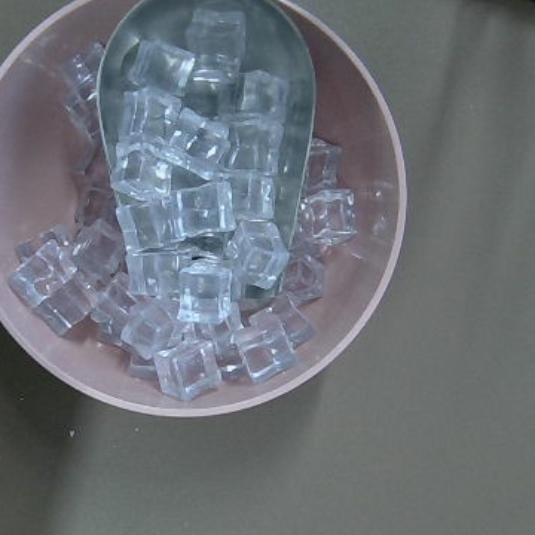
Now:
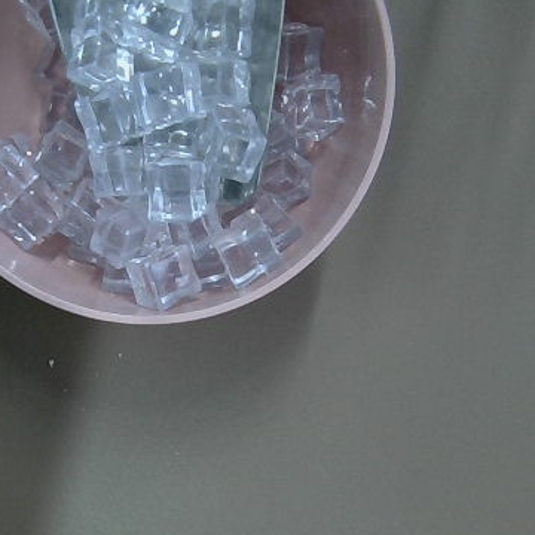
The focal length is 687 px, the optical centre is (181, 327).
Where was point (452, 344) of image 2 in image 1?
[446, 432]
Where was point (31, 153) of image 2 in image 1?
[68, 244]
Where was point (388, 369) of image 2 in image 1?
[386, 453]
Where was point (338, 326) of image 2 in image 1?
[341, 411]
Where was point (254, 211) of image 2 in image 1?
[272, 310]
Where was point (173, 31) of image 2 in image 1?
[209, 154]
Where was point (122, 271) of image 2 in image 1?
[149, 361]
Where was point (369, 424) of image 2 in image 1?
[366, 504]
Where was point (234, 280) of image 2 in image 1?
[251, 374]
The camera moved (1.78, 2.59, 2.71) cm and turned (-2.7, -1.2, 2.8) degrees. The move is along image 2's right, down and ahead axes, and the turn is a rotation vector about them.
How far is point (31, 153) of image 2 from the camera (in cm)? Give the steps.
Same point in image 1: (68, 244)
Lens distortion: small
With the camera's turn undone = (68, 244) rotated by (2.7, 1.2, -2.8) degrees = (77, 217)
Disparity in y = 217 - 153 = 64 px
Pixels from centre = 217 - 327 = -110 px
Depth = (focal length * move down - pixels from centre * move ahead) / disparity = (687 * 2.59 - (-110) * 2.71) / 64 = (1779.33 - (-298.1)) / 64 = 2077.43 / 64 = 32.5 cm
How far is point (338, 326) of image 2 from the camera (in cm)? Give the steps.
Same point in image 1: (341, 411)
Lens distortion: small
With the camera's turn undone = (341, 411) rotated by (2.7, 1.2, -2.8) degrees = (359, 370)
Disparity in y = 370 - 326 = 44 px
Pixels from centre = 370 - 327 = 43 px
Depth = (focal length * move down - pixels from centre * move ahead) / disparity = (687 * 2.59 - 43 * 2.71) / 44 = (1779.33 - 116.53) / 44 = 1662.8 / 44 = 37.8 cm
